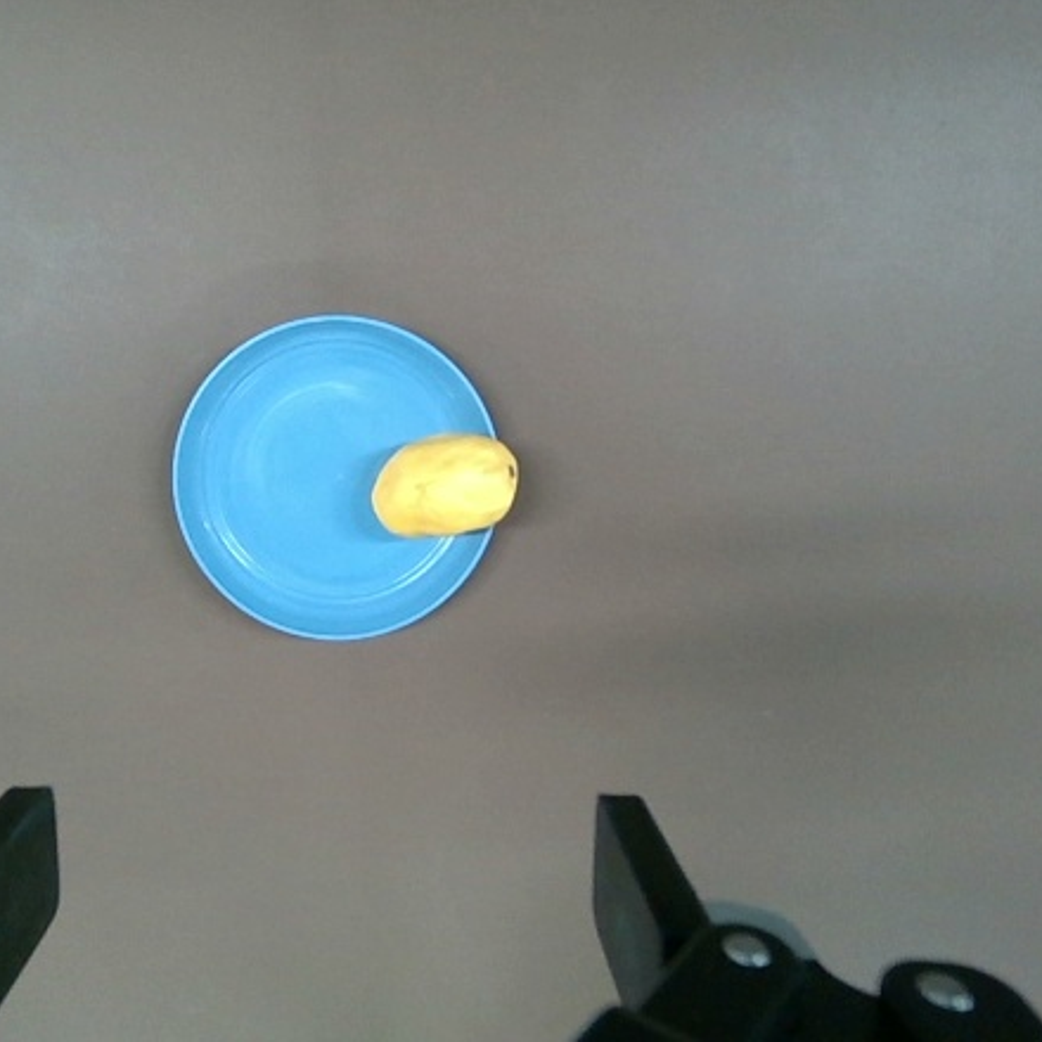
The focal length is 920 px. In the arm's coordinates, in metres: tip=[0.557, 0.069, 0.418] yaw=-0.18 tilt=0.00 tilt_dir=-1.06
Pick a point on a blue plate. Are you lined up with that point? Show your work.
Blue plate: pixel (290, 427)
Spot straight below the gripper: (370, 494)
Error right in the image ≈ -0.050 m
Error up in the image ≈ 0.044 m
Image right, in the arm's axes = (cos(yaw), sin(yaw)) = (cos(-0.18), sin(-0.18)) = (0.984, -0.179)
Image up, in the arm's axes = (-sin(yaw), cos(yaw)) = (0.179, 0.984)
Move = error right × image right + error up × image up = -0.050 × (0.984, -0.179) + 0.044 × (0.179, 0.984) = (-0.041, 0.052) m
Goal = tip + move = (0.557, 0.069) + (-0.041, 0.052) = (0.516, 0.121) m
Distance to move = √((-0.041)² + 0.052²) = 0.066 m
Lined up (within 0.02 m)? 0.066 ≥ 0.02, so no
